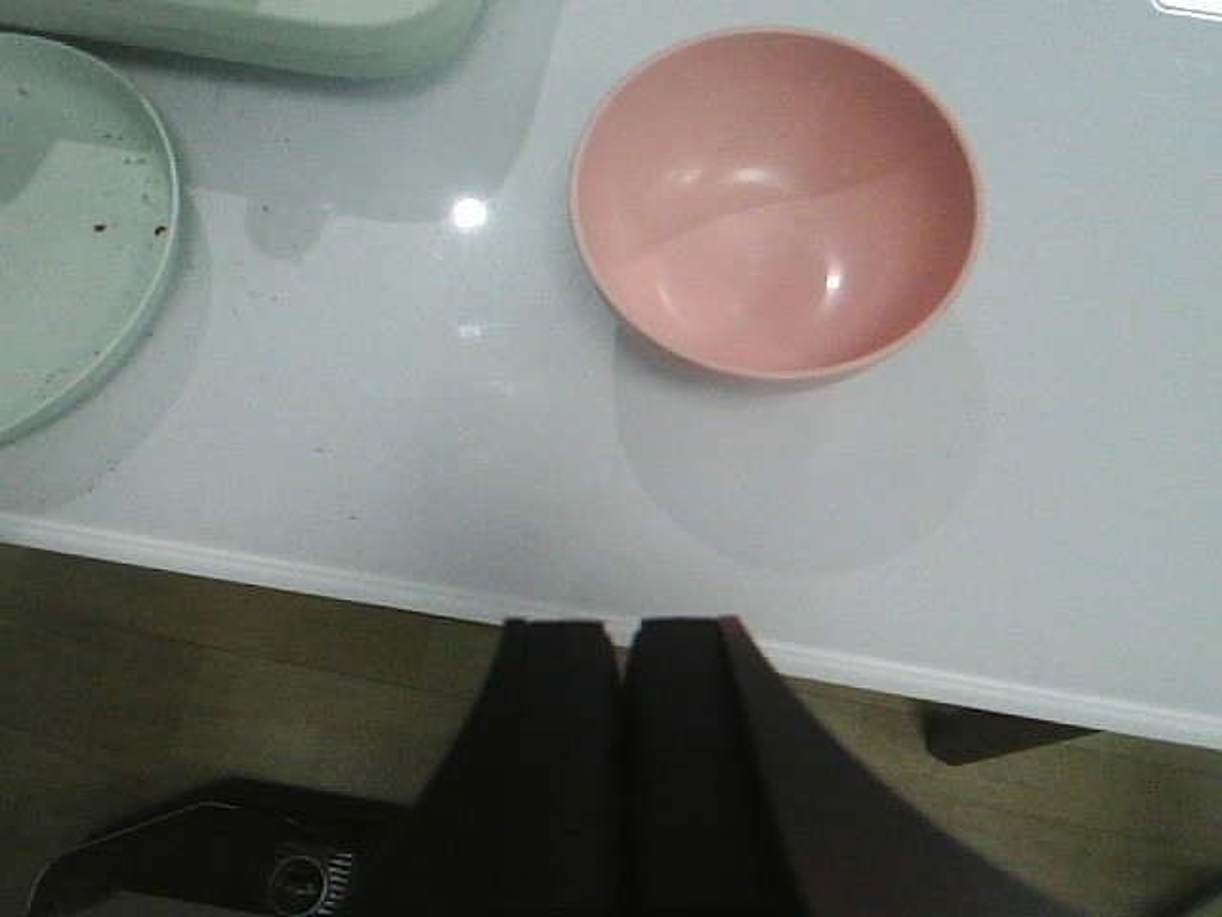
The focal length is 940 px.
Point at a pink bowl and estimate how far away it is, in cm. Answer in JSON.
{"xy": [774, 199], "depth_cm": 36.7}
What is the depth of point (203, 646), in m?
1.094
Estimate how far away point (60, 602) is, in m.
1.113
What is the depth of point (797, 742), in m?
0.082
